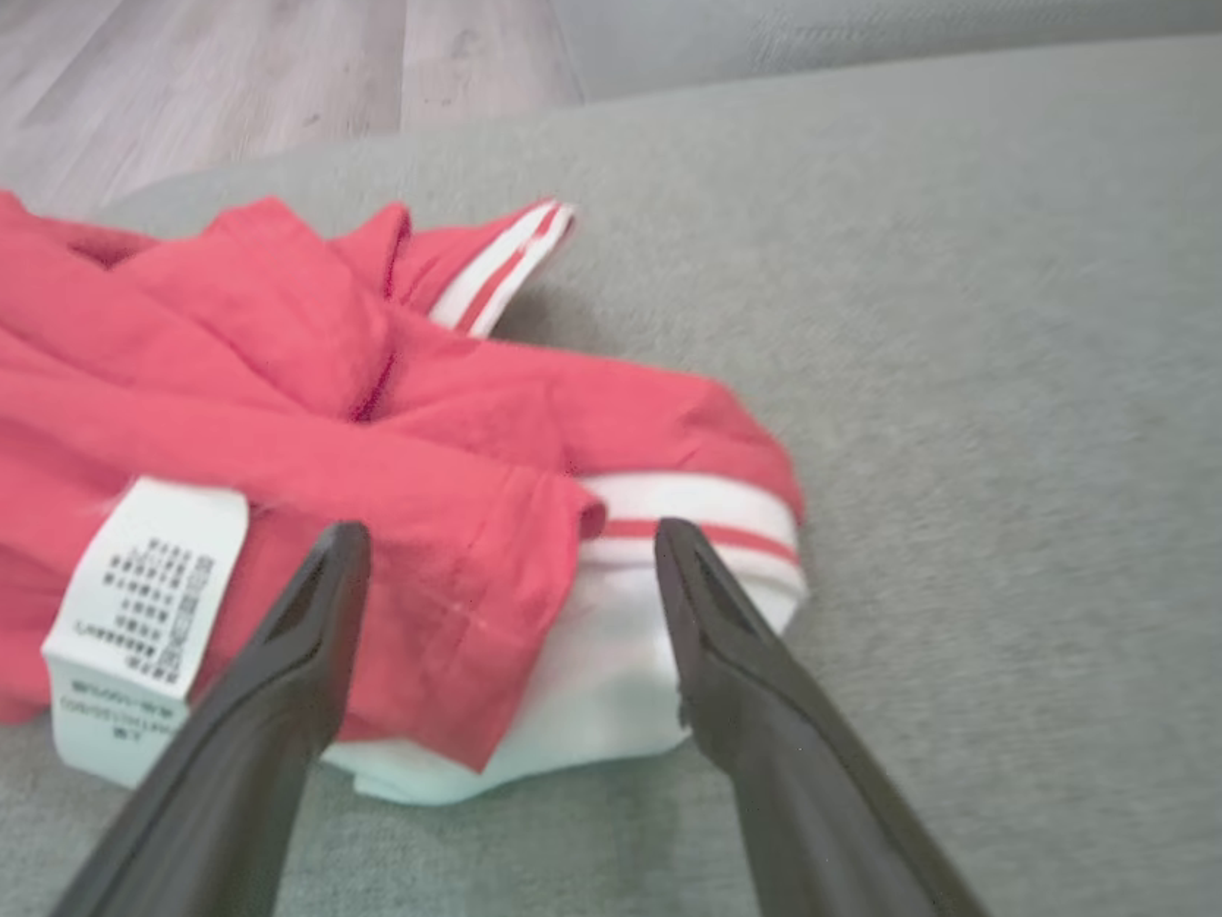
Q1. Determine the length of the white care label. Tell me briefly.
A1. The estimated length of the white care label is 53mm.

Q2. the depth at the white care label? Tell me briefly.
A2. In camera coordinates, the white care label has a depth of 113mm.

